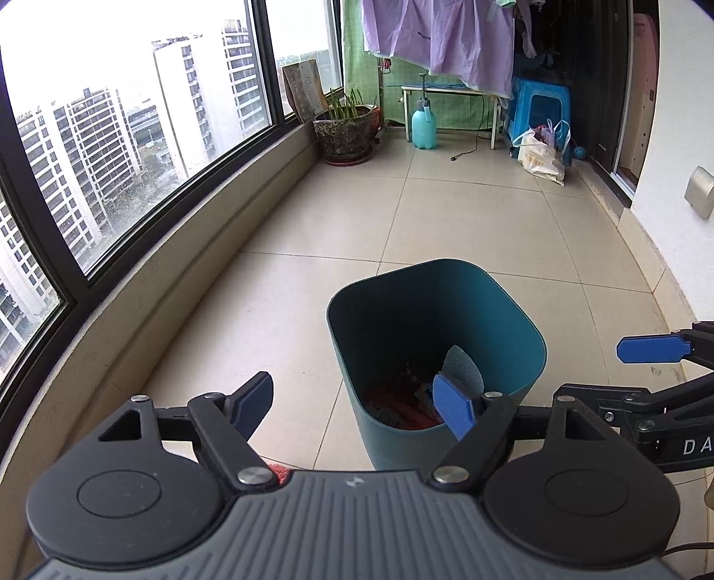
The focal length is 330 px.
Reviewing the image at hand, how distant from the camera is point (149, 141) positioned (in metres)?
0.719

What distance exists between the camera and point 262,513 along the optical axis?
48 mm

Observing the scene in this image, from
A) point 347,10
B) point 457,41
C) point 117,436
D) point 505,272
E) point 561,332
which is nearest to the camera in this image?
point 117,436

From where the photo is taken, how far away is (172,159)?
815 millimetres

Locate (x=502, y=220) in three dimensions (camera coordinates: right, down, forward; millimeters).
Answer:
(519, -261, 1022)

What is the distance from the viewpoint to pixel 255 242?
102.3 cm

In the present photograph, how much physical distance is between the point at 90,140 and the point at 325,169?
1.063 m

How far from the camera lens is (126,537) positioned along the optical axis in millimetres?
35

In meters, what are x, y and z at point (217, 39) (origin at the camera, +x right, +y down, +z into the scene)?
(-0.452, -0.887, 0.825)

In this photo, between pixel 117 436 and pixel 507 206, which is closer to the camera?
pixel 117 436

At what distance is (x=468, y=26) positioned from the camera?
1020 mm

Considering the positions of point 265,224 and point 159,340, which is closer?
point 159,340

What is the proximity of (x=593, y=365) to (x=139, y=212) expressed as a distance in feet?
3.828

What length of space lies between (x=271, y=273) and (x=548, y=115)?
4.849 feet

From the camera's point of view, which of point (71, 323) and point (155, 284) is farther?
point (155, 284)

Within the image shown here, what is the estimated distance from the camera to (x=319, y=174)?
142.3 cm

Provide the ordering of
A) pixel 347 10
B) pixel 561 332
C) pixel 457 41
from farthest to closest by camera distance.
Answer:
pixel 347 10 → pixel 457 41 → pixel 561 332

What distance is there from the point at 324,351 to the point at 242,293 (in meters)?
0.297

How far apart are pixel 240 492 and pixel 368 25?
1.807m

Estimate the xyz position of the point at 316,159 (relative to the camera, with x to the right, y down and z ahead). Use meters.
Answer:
(-0.156, -0.670, 1.529)

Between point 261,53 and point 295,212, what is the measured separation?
698 millimetres

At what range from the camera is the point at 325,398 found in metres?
0.585

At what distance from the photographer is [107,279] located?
23.69 inches
